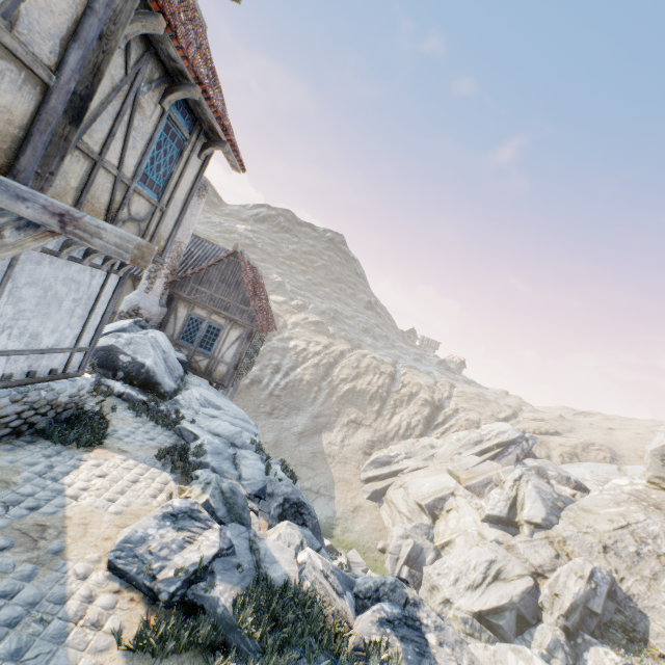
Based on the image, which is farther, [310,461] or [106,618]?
[310,461]

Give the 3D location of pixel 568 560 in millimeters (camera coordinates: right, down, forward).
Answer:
(14530, 14019, 20438)

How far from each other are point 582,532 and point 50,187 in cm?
2985

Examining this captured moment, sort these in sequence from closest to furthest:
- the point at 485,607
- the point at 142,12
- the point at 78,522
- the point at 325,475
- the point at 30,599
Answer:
the point at 30,599, the point at 142,12, the point at 78,522, the point at 485,607, the point at 325,475

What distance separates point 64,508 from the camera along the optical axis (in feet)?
16.7

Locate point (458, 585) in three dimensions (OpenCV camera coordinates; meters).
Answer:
(7.53, 15.10, 19.84)

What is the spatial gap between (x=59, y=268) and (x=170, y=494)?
4510mm

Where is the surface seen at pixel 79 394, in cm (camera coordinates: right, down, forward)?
(-556, 136, 731)

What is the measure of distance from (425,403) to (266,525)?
4433 cm

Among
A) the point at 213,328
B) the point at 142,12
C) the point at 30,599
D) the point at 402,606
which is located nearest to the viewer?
the point at 30,599

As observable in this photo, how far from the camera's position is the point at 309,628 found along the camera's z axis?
4.39 metres

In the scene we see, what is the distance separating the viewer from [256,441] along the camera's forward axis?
10.2 meters

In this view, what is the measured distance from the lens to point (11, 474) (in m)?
5.28

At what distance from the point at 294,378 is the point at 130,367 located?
111ft

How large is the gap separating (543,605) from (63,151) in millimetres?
26599

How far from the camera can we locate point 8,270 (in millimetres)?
4879

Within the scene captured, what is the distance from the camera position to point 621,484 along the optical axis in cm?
2497

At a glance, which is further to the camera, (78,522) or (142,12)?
(78,522)

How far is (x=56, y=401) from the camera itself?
22.1 feet

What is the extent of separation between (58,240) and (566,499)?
3291 centimetres

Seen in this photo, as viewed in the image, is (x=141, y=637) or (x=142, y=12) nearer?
(x=141, y=637)

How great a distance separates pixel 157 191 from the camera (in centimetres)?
636

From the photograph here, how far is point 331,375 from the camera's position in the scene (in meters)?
49.5
